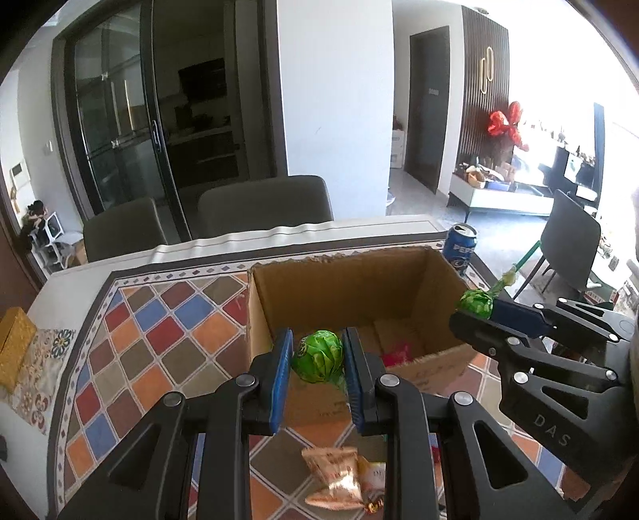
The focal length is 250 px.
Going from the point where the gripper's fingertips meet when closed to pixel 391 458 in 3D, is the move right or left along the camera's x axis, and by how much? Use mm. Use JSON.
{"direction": "right", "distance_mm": 20}

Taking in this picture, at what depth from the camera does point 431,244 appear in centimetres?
55.6

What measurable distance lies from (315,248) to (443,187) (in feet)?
8.141

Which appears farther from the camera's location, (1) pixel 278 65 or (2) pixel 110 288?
(1) pixel 278 65

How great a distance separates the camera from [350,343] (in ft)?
0.356

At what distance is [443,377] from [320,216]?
0.524m

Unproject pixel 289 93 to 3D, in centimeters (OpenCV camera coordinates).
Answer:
(-13.1, -88.0, 97.0)

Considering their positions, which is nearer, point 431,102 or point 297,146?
point 297,146

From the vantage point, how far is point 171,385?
0.304 meters

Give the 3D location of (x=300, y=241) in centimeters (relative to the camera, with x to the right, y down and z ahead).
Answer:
(-3.9, -7.5, 58.4)

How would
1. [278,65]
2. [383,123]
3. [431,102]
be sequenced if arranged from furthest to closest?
[431,102] > [383,123] > [278,65]

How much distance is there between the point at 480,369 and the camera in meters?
0.301

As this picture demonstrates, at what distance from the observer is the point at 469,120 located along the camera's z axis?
1716 millimetres

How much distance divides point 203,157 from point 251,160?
1.918 meters

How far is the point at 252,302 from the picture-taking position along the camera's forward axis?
0.788 feet

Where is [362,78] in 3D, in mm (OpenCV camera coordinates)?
(235, -990, 955)

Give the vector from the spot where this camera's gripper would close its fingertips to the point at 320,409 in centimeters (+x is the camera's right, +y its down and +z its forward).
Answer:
(0.5, 10.3, 8.9)

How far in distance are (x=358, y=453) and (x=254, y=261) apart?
1.402 feet

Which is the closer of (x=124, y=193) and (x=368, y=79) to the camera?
(x=368, y=79)

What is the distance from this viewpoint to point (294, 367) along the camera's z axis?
0.114m

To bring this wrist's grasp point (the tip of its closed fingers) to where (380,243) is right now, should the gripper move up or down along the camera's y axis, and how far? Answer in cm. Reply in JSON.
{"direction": "up", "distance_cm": 10.2}

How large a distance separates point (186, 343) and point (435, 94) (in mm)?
3372

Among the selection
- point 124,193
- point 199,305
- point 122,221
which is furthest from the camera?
point 124,193

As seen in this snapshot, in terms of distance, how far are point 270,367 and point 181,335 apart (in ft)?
1.211

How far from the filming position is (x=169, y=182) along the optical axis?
124.1cm

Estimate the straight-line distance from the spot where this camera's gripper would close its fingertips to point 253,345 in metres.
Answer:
0.097

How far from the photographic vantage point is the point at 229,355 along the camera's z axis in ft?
1.151
